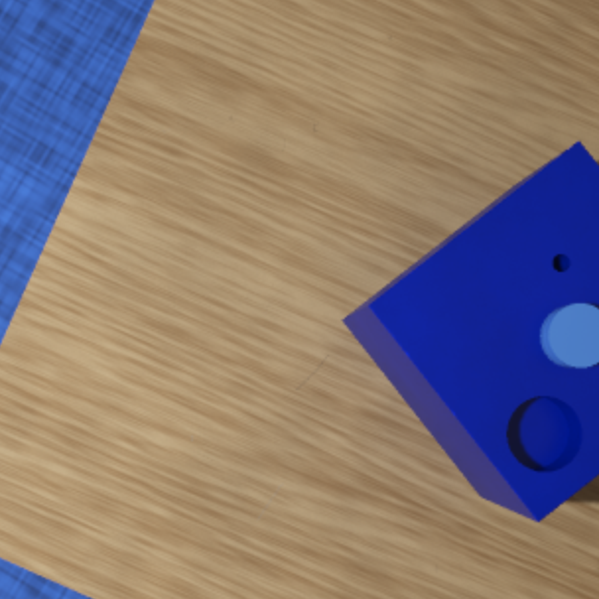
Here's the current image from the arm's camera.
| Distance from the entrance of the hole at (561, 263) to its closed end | 0.4 in |
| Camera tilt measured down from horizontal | 82° |
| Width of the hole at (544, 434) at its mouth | 1.0 in |
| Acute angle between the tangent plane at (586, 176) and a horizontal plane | 0° |
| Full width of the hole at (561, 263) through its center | 0.2 in |
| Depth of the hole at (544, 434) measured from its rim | 0.4 in |
